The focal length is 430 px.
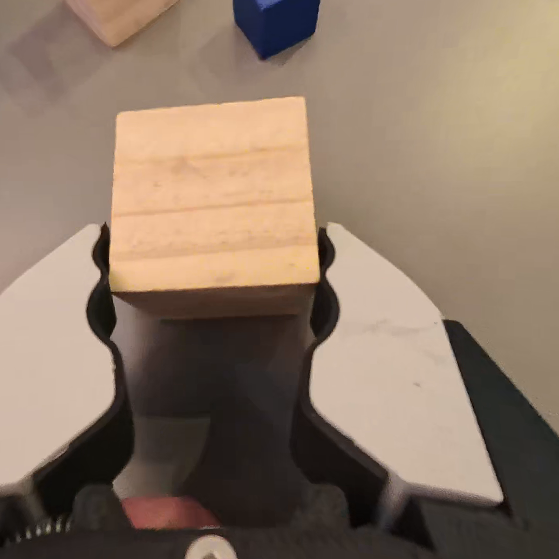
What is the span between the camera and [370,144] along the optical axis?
0.17m

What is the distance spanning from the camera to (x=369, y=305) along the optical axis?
0.10 meters

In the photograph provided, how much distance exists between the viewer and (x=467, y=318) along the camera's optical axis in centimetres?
15.6

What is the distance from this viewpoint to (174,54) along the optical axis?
6.85 inches

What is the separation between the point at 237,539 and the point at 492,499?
0.119 ft

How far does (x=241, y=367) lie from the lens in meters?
0.15

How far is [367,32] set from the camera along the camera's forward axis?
179mm

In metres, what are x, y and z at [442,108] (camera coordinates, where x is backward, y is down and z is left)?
(-0.173, -0.065, -0.059)

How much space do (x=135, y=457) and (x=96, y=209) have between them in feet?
0.30

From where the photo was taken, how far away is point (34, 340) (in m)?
0.08

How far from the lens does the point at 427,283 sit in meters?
0.16

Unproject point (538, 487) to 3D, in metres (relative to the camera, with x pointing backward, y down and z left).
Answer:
(-0.068, 0.029, -0.035)

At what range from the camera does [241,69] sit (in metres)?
0.17

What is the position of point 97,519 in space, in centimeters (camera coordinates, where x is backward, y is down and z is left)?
(-5.4, 3.1, 2.4)
